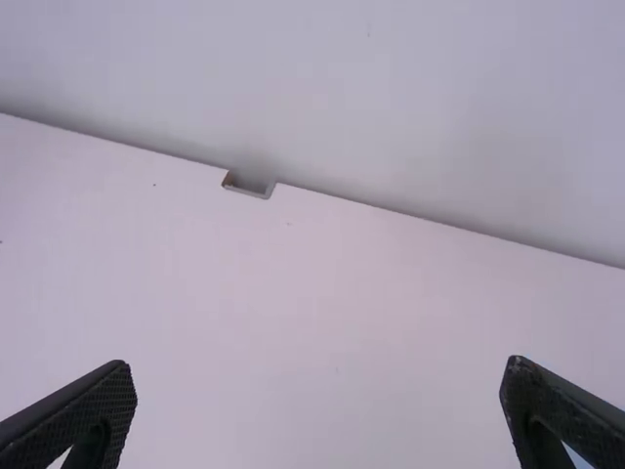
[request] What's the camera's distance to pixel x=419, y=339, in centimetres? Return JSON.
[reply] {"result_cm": 38.3}
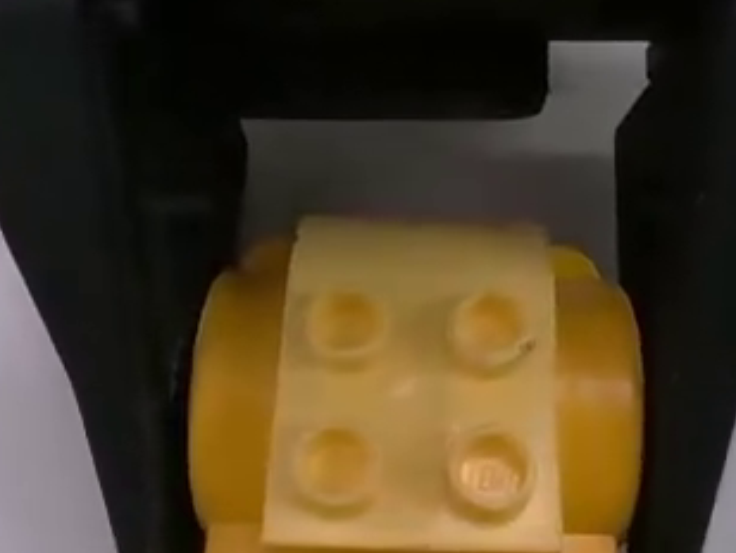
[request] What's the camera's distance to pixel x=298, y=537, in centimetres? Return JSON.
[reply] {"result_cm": 9.5}
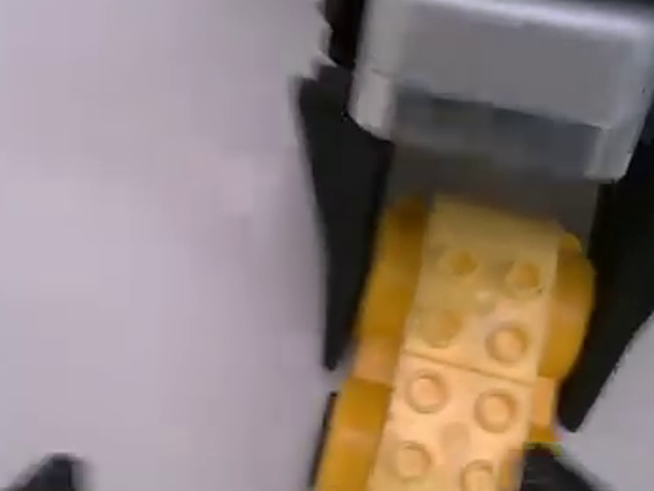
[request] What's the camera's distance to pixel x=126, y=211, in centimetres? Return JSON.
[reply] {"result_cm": 23.2}
